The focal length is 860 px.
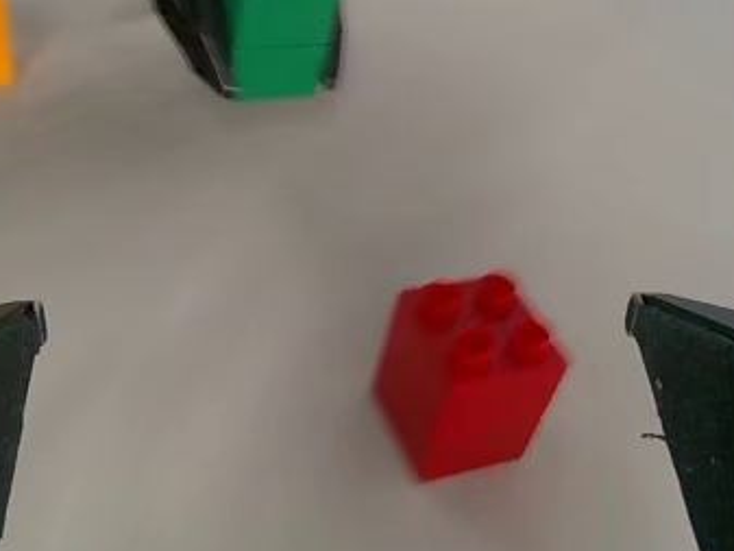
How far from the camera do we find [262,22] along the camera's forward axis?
26.5 cm

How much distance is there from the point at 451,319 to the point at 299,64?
0.122 metres

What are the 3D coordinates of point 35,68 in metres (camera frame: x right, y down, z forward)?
(-0.124, -0.078, 0.311)

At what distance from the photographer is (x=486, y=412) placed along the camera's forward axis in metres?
0.204

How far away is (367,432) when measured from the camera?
0.748ft

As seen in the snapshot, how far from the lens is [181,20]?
0.910ft

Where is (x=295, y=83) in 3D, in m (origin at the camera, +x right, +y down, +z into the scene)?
(-0.025, -0.065, 0.287)

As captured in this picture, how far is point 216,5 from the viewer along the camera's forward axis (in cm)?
26.9

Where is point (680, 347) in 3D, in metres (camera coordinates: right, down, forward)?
(0.034, 0.008, 0.097)

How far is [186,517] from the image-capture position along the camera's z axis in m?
0.202

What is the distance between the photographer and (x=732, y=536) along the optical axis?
0.084 m

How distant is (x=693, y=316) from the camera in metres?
0.095

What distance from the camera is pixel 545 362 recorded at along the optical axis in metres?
0.198
